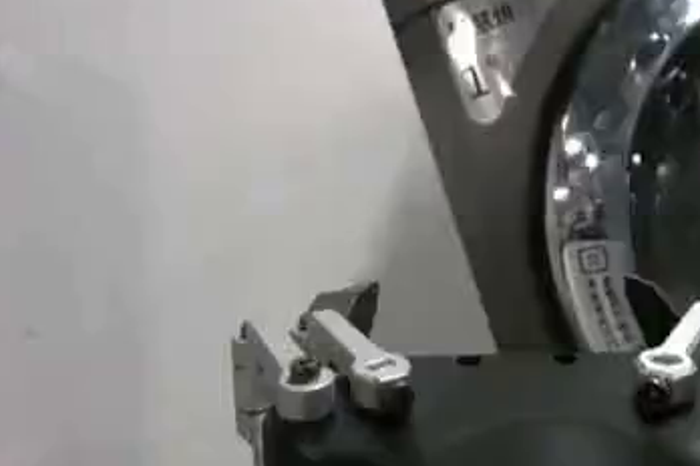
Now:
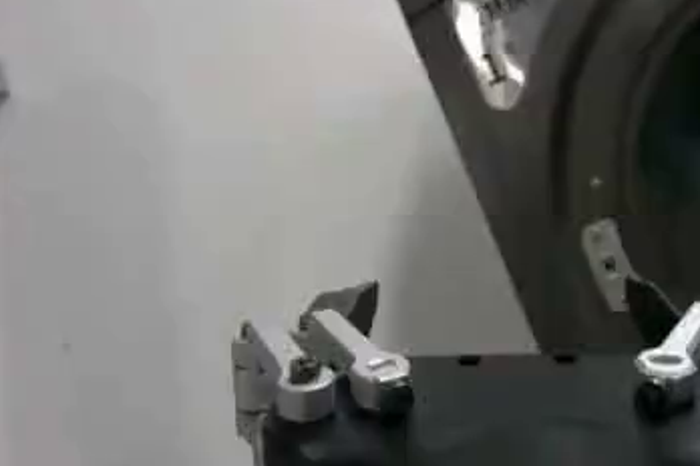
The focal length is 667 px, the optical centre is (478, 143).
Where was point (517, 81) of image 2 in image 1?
[501, 96]
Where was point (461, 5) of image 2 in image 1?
[450, 14]
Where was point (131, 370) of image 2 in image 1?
[94, 365]
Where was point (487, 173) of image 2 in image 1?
[465, 188]
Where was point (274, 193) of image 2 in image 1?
[255, 194]
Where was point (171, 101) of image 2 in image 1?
[159, 93]
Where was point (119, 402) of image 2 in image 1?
[79, 397]
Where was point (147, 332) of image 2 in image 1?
[114, 326]
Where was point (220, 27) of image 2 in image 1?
[214, 22]
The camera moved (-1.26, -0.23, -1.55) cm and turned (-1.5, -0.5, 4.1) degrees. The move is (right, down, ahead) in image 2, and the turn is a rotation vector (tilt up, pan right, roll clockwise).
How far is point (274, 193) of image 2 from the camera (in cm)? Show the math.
Same point in image 1: (255, 194)
Lens distortion: small
With the camera's turn undone = (255, 194) rotated by (1.5, 0.5, -4.1) degrees = (265, 192)
Disparity in x = 265 - 274 = -9 px, too small to triangulate
Depth ≈ 145.1 cm
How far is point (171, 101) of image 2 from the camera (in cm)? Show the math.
Same point in image 1: (159, 93)
Lens distortion: small
With the camera's turn undone = (159, 93) rotated by (1.5, 0.5, -4.1) degrees = (162, 98)
Disparity in x = 162 - 171 = -9 px, too small to triangulate
Depth ≈ 148.7 cm
